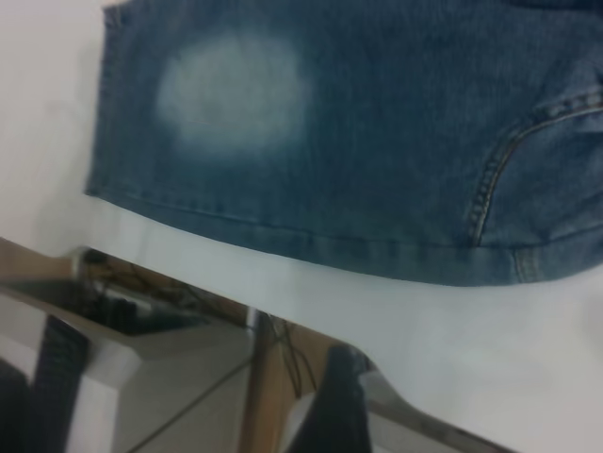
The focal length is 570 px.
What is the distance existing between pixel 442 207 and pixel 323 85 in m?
0.121

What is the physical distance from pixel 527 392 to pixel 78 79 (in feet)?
1.577

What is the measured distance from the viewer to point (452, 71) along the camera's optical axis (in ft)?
1.126

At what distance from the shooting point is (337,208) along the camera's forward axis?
1.281 ft

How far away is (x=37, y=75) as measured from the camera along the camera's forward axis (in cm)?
60.3

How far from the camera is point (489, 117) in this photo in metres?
0.333

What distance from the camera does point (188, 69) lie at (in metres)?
0.473

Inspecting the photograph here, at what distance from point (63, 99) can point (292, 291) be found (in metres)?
0.331

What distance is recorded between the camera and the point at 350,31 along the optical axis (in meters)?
0.379

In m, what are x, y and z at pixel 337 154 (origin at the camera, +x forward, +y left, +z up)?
(0.392, -0.028, 0.053)

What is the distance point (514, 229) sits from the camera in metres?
0.322

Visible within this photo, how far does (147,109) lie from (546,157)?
0.331 m

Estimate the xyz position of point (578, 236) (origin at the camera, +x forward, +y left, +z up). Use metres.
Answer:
(0.302, -0.147, -0.002)

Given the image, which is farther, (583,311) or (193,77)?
(193,77)

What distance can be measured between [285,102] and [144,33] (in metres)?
0.168

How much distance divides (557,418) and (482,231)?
0.109 m

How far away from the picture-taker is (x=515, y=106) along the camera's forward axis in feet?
1.059

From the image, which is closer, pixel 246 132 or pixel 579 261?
pixel 579 261

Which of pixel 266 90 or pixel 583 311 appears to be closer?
pixel 583 311

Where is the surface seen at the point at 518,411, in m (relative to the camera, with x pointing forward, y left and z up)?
(0.328, -0.126, -0.102)

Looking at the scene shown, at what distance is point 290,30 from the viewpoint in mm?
410
